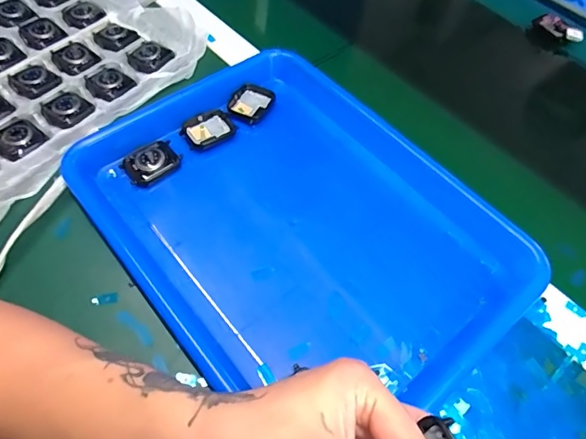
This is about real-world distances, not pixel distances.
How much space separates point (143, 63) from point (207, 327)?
0.287 meters

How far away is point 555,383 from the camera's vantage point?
0.306m

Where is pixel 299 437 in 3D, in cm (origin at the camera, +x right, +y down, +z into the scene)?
(0.3, 9.3, 18.3)

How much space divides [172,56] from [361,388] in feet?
1.239

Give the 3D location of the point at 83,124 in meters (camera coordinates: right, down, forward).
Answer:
(-0.192, -0.087, 0.394)

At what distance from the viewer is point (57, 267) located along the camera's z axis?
12.97 inches

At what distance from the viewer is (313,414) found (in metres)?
0.191

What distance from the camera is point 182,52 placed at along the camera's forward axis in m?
0.446

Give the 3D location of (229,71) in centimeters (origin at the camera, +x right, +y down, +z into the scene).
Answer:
(-6.2, -14.4, 42.0)

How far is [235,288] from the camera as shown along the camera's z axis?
0.327 m

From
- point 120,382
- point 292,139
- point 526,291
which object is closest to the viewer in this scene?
point 120,382

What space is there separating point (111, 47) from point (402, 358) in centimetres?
42.0

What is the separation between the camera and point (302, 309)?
0.323 m

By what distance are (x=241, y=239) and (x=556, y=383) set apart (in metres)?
0.253

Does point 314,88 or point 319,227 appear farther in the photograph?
point 314,88

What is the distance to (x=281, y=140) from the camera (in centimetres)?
40.3

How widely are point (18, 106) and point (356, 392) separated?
0.397 m

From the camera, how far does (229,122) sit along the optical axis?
411mm

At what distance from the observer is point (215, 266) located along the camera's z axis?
13.11 inches

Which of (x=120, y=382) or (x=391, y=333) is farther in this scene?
(x=391, y=333)

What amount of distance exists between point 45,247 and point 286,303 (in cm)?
19.4

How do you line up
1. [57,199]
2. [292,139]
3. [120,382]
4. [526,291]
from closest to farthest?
[120,382]
[526,291]
[57,199]
[292,139]

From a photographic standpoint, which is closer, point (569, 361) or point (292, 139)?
point (569, 361)
